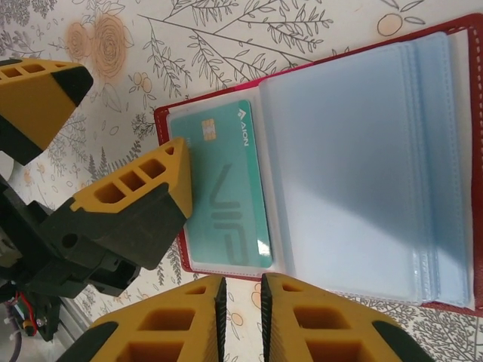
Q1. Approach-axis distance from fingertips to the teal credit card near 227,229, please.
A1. 66mm

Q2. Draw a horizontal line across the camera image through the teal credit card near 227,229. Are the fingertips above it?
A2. no

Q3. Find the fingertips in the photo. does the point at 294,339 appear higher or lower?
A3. lower

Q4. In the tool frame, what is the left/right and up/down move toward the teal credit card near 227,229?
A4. 9mm left, 25mm down

